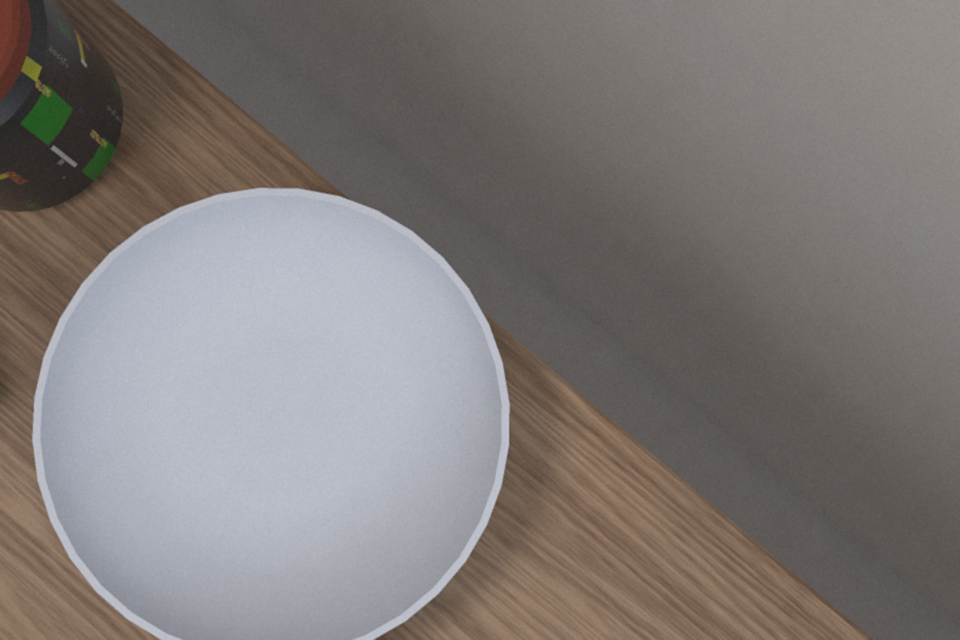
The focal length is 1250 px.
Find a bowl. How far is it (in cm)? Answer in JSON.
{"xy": [271, 421], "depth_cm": 53.3}
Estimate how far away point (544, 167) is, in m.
0.962
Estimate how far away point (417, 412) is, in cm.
53.2
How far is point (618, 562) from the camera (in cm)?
53.5
